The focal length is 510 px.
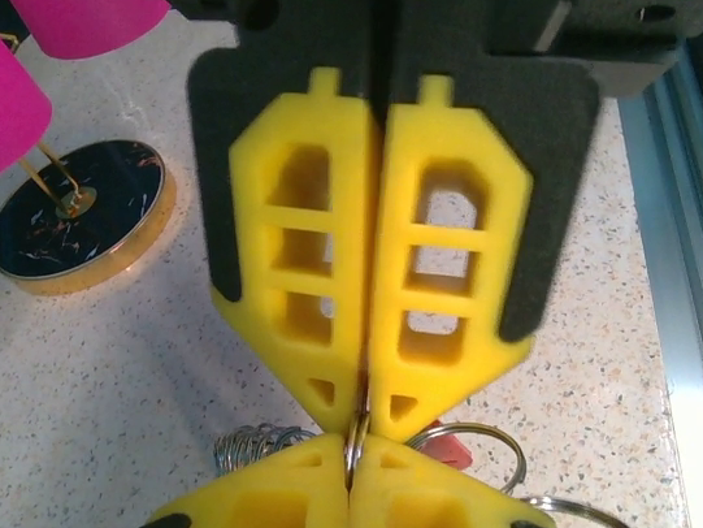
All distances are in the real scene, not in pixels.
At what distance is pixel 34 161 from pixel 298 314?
511 millimetres

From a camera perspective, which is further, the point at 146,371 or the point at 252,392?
the point at 146,371

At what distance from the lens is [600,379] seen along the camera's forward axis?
0.259m

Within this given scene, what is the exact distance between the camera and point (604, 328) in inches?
10.85

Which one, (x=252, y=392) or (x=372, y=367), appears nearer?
(x=372, y=367)

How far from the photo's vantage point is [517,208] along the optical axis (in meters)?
0.069

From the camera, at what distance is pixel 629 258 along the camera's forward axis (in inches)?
11.74

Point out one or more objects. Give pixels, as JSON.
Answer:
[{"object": "coiled keyring", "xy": [243, 449]}]

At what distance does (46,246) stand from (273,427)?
0.791 feet

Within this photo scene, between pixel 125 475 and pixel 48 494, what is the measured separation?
0.047 m

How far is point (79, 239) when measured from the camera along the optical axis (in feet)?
1.242

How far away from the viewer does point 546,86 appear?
0.204ft

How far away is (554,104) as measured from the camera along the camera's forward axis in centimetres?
6.3

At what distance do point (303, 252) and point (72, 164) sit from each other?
1.419 feet

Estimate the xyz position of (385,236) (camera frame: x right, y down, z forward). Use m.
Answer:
(0.005, -0.004, 0.075)

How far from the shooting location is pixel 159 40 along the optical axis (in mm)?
593

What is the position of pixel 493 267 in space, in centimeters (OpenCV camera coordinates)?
(2.1, 0.1, 7.4)

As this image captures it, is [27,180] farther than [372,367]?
Yes
